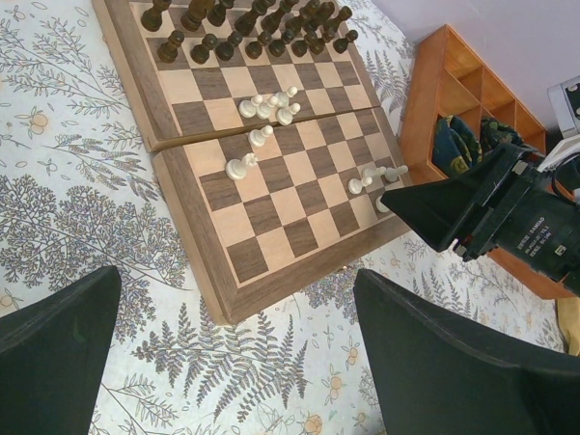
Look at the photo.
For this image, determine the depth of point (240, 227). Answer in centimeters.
Point (240, 227) sits about 33.4 centimeters away.
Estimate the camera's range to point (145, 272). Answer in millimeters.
About 301 millimeters.
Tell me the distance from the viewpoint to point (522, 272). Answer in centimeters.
Roughly 61.9 centimeters.
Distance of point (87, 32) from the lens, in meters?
0.324 meters from the camera.
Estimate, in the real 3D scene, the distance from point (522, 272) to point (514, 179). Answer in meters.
It's about 0.340 meters.
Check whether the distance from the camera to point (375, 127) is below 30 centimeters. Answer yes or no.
no
